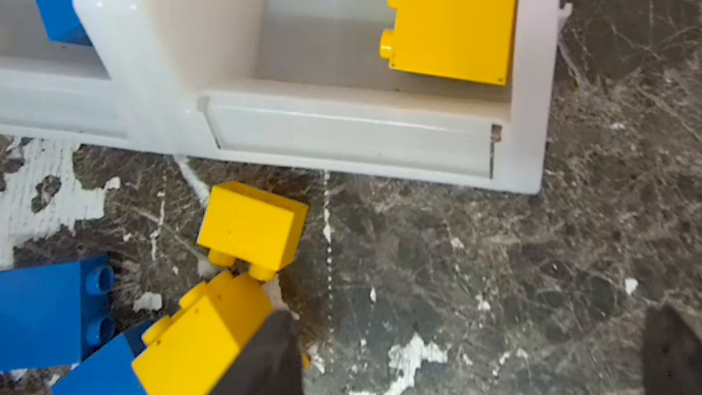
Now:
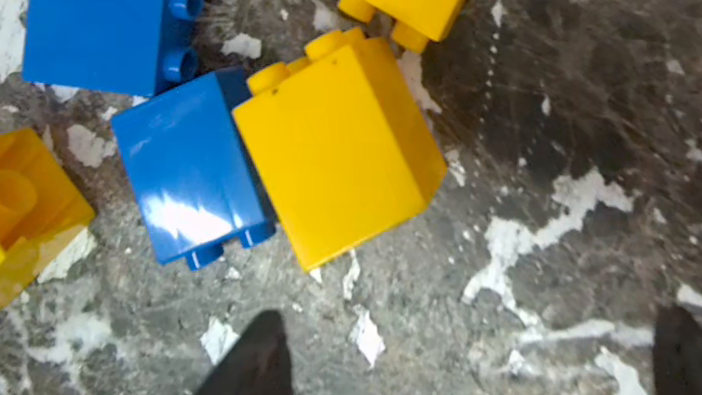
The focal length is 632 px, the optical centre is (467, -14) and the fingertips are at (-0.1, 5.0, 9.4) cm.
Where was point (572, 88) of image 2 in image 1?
[389, 277]
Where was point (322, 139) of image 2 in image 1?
[196, 372]
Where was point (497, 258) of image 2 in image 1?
out of view
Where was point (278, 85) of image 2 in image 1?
[161, 336]
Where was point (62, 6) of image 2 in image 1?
[5, 308]
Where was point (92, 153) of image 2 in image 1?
out of view
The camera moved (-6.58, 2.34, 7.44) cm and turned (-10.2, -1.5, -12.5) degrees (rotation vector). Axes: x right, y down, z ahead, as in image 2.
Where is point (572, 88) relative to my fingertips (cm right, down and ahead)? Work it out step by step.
Match in image 1: (389, 277)
Lens distortion: small
With the camera's turn undone = (389, 277) rotated by (10.2, 1.5, 12.5) degrees = (364, 130)
Shift in x = 364 - 572 = -208 px
Pixels from centre = 364 - 467 = -103 px
Depth = (focal length * move right - pixels from centre * move ahead) / shift = (632 * (-6.58) - (-103) * 7.44) / (-208) = (-4158.56 - (-766.32)) / (-208) = -3392.24 / (-208) = 16.3 cm
Right of the camera = (x - centre x) * depth / focal length = (572 - 467) * 16.3 / 632 = 2.7 cm
Down from the camera = (y - centre y) * depth / focal length = (88 - (-14)) * 16.3 / 632 = 2.6 cm
Offset = (right, down, depth) - fingertips = (2.7, 2.6, 16.3) - (-0.1, 5.0, 9.4) = (2.8, -2.4, 6.9) cm
If I closed now, would that point be between the fingertips? no
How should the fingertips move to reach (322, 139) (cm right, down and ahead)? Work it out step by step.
Match in image 1: (196, 372)
Lens distortion: small
With the camera's turn undone = (196, 372) rotated by (10.2, 1.5, 12.5) degrees = (177, 171)
Shift in x = 177 - 322 = -145 px
Pixels from centre = 177 - 467 = -290 px
Depth = (focal length * move right - pixels from centre * move ahead) / shift = (632 * (-6.58) - (-290) * 7.44) / (-145) = (-4158.56 - (-2157.6)) / (-145) = -2000.96 / (-145) = 13.8 cm
Right of the camera ~ -3.2 cm
Down from the camera ~ 3.1 cm
Offset = (right, down, depth) - fingertips = (-3.2, 3.1, 13.8) - (-0.1, 5.0, 9.4) = (-3.1, -1.9, 4.4) cm
If I closed now, would that point be between the fingertips? no
